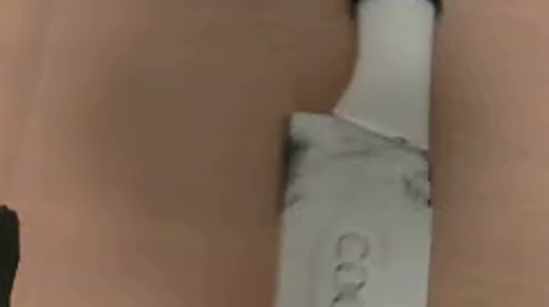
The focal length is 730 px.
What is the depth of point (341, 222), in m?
0.230
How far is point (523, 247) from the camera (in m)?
0.242
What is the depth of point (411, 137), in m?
0.240
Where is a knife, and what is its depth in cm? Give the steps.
Location: (350, 303)
Edges: (283, 230), (428, 240)
Apparent size = √((428 - 283)² + (240 - 230)²) = 145 px
Real size ≈ 4.7 cm
Depth = focal length · real size / apparent size = 730 · 4.7 / 145 = 23.7 cm
